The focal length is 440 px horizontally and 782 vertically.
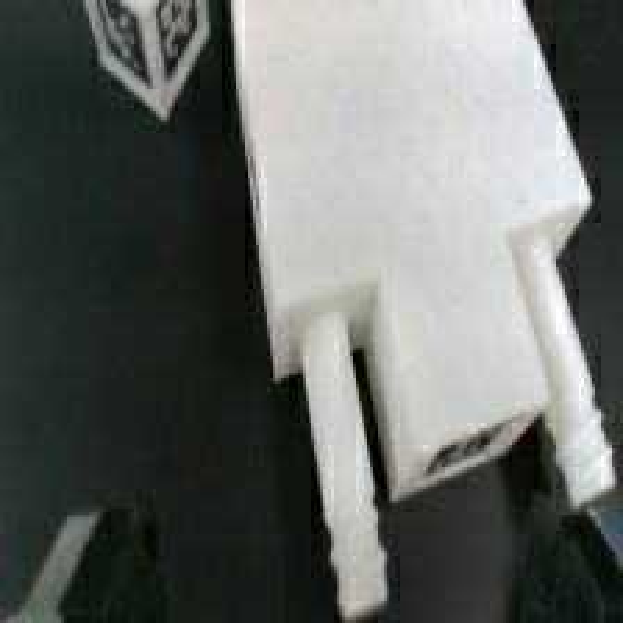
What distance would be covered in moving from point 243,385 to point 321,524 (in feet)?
0.117

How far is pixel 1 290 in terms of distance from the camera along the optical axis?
0.481 ft

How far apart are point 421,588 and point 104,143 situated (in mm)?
141

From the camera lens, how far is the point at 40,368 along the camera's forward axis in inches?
5.55

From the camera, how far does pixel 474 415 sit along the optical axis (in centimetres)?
11.5

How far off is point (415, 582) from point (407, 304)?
49mm

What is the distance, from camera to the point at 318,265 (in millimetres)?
123

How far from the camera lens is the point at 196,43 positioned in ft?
0.574

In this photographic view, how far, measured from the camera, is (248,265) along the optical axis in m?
0.156

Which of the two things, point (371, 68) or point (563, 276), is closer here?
point (371, 68)

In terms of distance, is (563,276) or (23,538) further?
(563,276)

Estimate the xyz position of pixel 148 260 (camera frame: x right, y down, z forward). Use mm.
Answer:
(-58, -9, 154)

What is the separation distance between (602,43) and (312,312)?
0.164 meters

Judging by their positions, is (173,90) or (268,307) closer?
(268,307)

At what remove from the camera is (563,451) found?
0.128 meters

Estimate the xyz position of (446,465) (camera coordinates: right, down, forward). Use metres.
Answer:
(0.038, 0.026, 0.129)

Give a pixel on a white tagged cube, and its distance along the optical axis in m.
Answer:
(154,51), 0.154 m

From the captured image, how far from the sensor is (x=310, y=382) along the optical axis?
0.126 meters

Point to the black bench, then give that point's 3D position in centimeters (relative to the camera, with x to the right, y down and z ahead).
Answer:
(84,307), at (-7.7, 0.0, 14.7)
